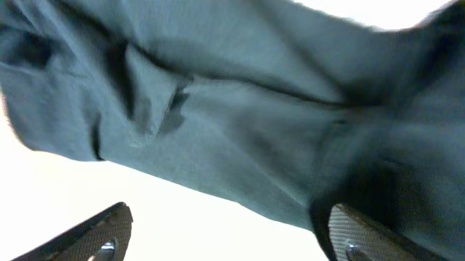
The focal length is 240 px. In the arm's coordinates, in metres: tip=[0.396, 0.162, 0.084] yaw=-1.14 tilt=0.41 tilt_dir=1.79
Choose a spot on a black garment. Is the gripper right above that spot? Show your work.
Black garment: at (288, 109)
Going straight down, the gripper lands at: (277, 141)
Error right in the image ≈ 0.005 m
Error up in the image ≈ 0.026 m
Image right, in the arm's axes = (cos(yaw), sin(yaw)) = (cos(-1.14), sin(-1.14)) = (0.418, -0.909)
Image up, in the arm's axes = (-sin(yaw), cos(yaw)) = (0.909, 0.418)
Move = error right × image right + error up × image up = 0.005 × (0.418, -0.909) + 0.026 × (0.909, 0.418) = (0.026, 0.006) m
New position = tip + move = (0.396, 0.162) + (0.026, 0.006) = (0.422, 0.168) m
Length of the move = √(0.026² + 0.006²) = 0.027 m
Lined up (within 0.02 m)? 0.027 ≥ 0.02, so no
